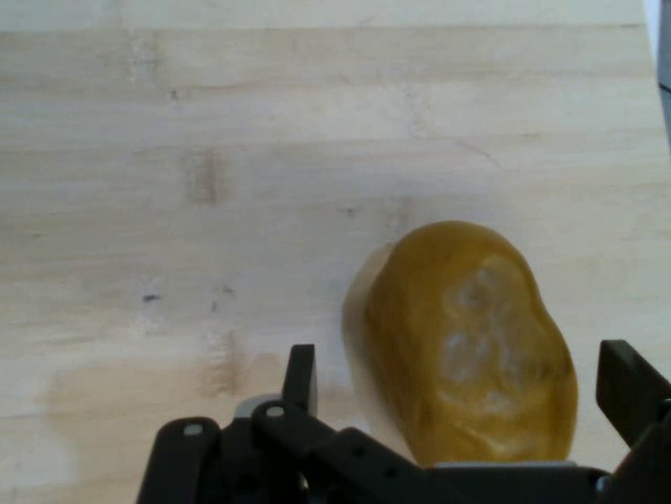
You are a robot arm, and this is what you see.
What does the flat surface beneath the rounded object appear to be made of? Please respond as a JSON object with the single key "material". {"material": "wood"}
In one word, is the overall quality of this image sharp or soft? Soft
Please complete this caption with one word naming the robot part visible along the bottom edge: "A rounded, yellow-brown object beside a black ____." Gripper
Between the potato at pixel (467, 340) and the surface at (224, 407), what's closest to the camera? the potato at pixel (467, 340)
